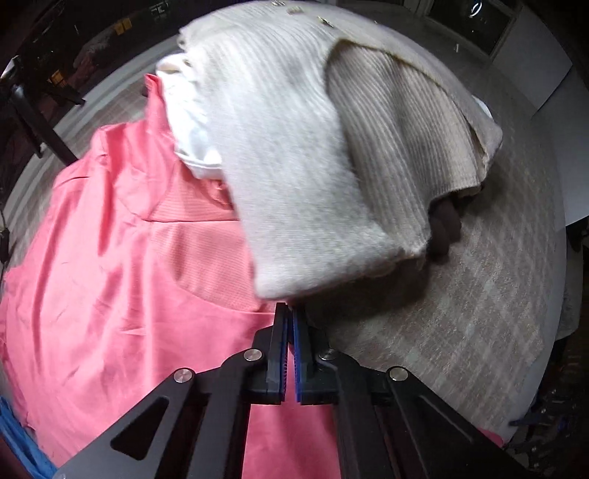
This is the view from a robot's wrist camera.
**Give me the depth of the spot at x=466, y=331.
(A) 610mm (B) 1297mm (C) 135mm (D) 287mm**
(C)

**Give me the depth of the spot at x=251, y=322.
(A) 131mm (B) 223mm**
(A)

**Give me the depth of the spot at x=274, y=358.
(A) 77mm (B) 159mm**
(A)

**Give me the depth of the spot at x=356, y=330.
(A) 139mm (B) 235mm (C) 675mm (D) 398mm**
(A)

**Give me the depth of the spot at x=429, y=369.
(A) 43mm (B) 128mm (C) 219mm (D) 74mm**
(B)

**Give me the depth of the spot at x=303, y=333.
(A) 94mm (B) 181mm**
(A)

